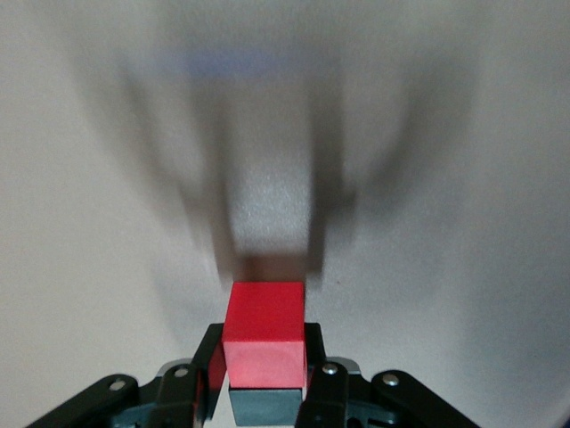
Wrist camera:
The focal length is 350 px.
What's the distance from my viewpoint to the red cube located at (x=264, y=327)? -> 14.2 cm
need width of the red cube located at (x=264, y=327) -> 3.3 cm
